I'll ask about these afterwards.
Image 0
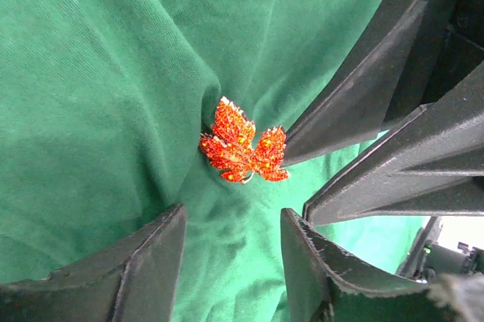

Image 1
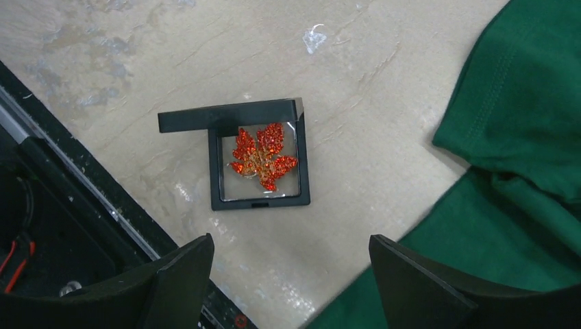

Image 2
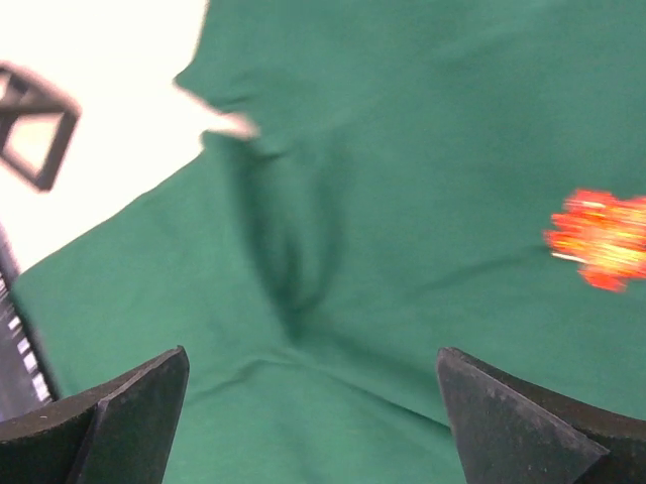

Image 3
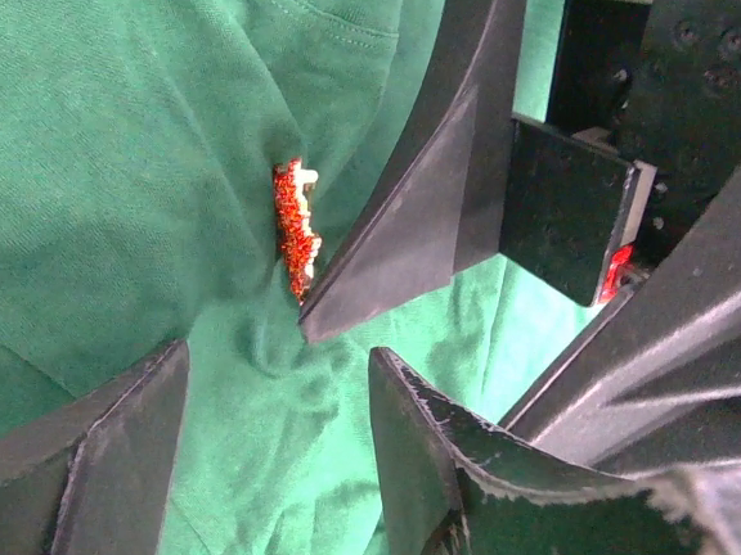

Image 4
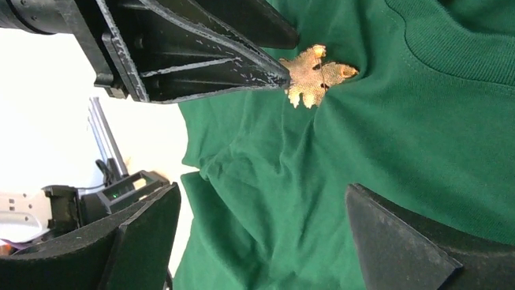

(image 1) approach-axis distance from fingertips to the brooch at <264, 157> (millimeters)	73
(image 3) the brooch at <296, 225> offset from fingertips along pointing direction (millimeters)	46
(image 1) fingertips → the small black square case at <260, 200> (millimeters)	71
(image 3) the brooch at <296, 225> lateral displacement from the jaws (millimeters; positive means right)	4
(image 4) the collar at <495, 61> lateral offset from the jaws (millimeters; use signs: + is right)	97
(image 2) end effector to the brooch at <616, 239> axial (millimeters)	63
